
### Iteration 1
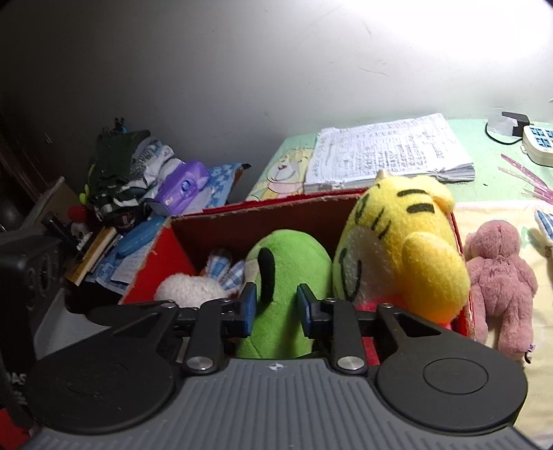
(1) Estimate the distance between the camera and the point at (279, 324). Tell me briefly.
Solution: The point at (279, 324) sits about 14.1 cm away.
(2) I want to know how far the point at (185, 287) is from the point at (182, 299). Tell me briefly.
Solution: Approximately 1.3 cm.

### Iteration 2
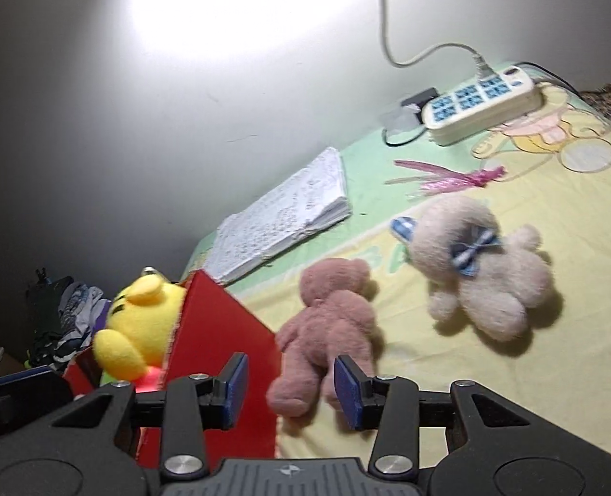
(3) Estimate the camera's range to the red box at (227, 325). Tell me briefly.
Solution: The depth is 32.0 cm.
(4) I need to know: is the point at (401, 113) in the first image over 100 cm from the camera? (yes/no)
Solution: No.
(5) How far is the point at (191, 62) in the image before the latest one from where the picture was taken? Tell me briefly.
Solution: Maybe 55.2 cm.
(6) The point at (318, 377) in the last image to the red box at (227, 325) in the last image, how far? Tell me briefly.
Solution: It's about 9.5 cm.
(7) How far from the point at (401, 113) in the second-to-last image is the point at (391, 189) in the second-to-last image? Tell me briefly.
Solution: Just about 46.9 cm.
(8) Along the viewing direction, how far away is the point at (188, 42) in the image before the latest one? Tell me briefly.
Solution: I'd estimate 50.8 cm.
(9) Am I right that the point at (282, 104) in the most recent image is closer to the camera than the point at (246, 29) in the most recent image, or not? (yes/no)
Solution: No.
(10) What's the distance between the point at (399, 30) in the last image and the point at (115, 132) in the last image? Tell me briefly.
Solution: Around 58.6 cm.
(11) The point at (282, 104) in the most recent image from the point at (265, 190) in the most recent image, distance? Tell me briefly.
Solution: Roughly 18.7 cm.
